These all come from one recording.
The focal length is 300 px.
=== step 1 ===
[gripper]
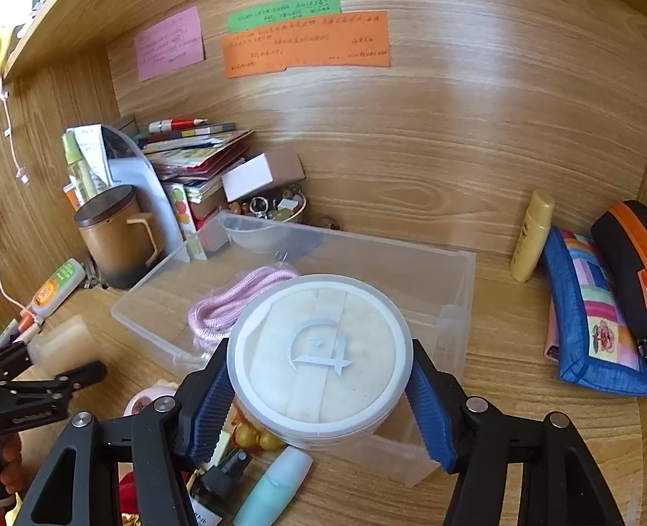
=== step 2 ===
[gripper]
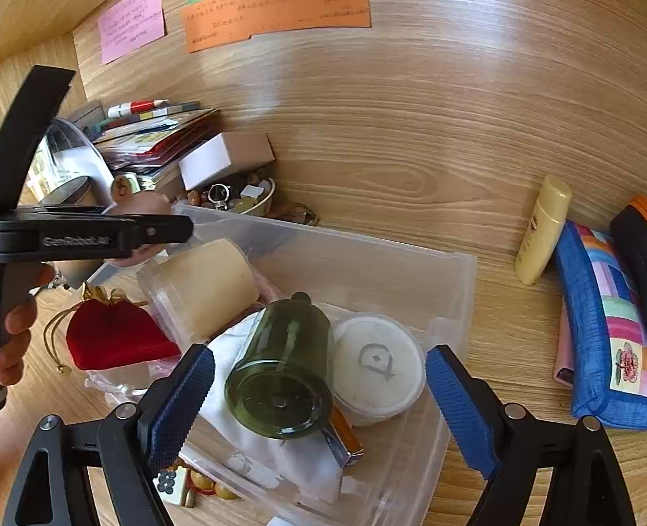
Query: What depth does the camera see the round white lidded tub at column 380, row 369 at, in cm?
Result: ~15.6 centimetres
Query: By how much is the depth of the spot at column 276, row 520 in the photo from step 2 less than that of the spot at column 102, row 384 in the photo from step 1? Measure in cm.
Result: 10.7 centimetres
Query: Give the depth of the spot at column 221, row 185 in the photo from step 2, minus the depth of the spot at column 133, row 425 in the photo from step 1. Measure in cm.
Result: 22.1 centimetres
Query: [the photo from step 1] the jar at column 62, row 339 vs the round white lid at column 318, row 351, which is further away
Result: the jar
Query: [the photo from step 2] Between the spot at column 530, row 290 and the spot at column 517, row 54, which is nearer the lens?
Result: the spot at column 517, row 54
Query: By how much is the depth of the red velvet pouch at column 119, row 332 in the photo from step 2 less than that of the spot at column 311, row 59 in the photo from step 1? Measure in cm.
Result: 11.9 centimetres
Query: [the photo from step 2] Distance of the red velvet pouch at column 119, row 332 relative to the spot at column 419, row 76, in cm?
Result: ~30.2 centimetres
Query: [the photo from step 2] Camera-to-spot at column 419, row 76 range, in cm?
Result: ~21.3 centimetres
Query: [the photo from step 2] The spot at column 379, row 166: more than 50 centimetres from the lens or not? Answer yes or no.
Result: no
